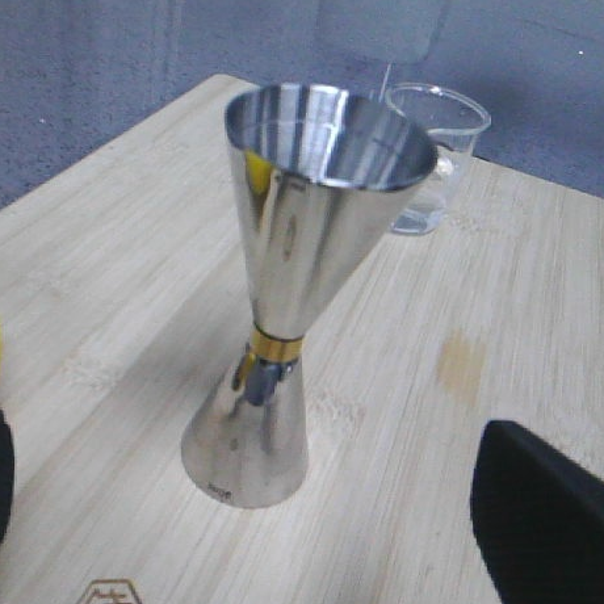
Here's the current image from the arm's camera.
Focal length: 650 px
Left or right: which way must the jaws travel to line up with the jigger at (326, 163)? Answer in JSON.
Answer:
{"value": "right"}
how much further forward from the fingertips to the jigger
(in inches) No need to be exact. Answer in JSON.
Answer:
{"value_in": 3}
